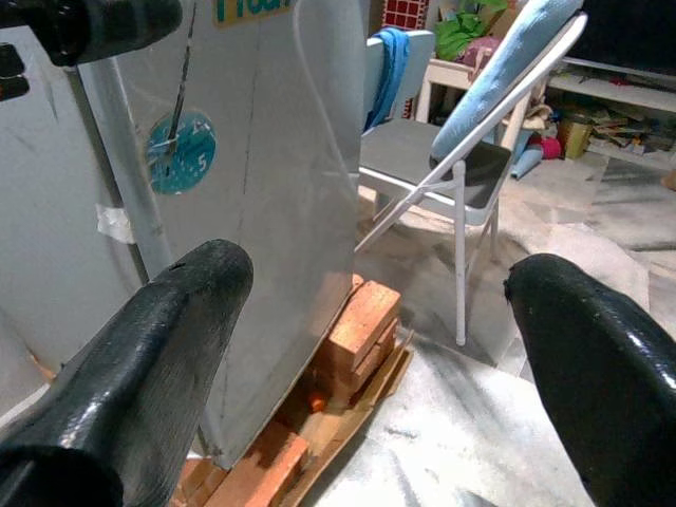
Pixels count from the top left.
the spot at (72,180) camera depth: 35.8 cm
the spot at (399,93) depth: 123.4 cm
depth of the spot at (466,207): 93.2 cm
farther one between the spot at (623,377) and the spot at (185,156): The spot at (185,156)
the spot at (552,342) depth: 8.5 cm
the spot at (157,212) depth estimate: 36.2 cm
